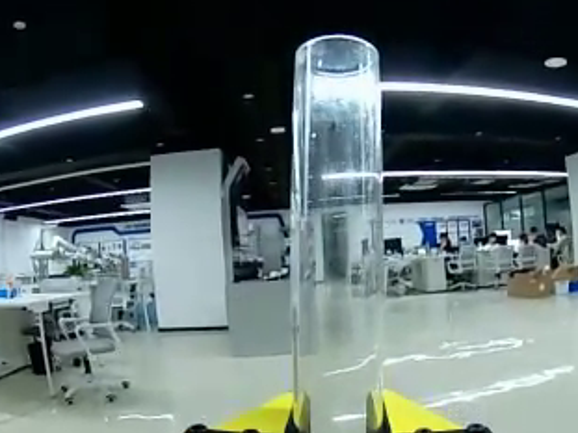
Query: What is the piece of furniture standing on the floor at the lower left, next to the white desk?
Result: A grey office chair
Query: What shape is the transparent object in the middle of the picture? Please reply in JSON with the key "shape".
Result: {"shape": "cylinder"}
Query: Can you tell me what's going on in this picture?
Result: A gripper with yellow parts is holding something clear and upright in front of the camera. Behind it is a large open office with a shiny pale floor, a black ceiling and long strip lights. Some people are sitting at desks on the right, and there are chairs and a white pillar on the left.
Query: How far into the scene is the spot at column 303, row 238, counting from the camera (m)?
Result: 0.10 m
Query: Which sits further from the lens, the spot at column 197, row 385 or the test tube at column 339, row 248?
Result: the spot at column 197, row 385
